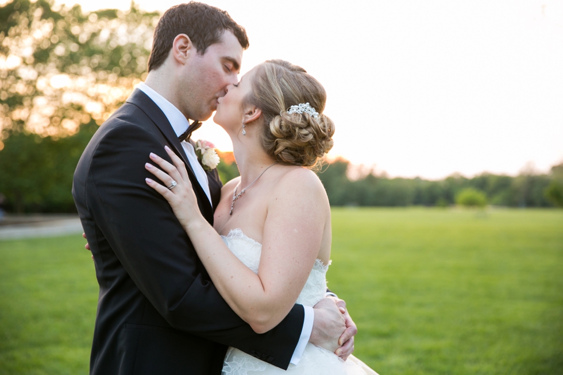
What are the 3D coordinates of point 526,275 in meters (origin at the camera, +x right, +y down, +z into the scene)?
(8.31, 2.98, 14.32)

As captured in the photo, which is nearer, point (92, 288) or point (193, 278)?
point (193, 278)

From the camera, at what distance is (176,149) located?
2340 mm

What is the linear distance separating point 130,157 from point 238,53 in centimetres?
137

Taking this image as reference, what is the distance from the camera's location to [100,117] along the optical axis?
25188 millimetres

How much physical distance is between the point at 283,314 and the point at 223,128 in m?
1.37

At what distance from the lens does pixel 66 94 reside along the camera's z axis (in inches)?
936

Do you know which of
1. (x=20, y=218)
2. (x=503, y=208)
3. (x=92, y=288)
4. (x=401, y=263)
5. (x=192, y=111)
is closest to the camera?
(x=192, y=111)

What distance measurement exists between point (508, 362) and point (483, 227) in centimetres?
3049

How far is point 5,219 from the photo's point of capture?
2923 cm

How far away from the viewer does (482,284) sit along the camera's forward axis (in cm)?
1265

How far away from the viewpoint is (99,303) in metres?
2.32

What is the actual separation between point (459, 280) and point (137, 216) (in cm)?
1306

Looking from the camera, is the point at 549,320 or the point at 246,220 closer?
the point at 246,220

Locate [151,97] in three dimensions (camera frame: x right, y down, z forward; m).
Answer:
(-0.78, -0.55, 2.56)

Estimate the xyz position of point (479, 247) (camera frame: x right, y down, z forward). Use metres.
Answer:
(9.90, 3.01, 21.08)

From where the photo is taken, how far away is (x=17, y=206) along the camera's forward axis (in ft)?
113

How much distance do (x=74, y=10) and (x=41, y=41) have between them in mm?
2757

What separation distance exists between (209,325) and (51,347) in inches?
231

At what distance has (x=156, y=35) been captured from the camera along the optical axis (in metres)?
2.88

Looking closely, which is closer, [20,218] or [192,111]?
[192,111]

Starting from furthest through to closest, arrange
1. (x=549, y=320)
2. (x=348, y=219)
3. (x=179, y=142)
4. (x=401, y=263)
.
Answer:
(x=348, y=219) → (x=401, y=263) → (x=549, y=320) → (x=179, y=142)

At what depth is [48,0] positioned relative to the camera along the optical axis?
22.2 m
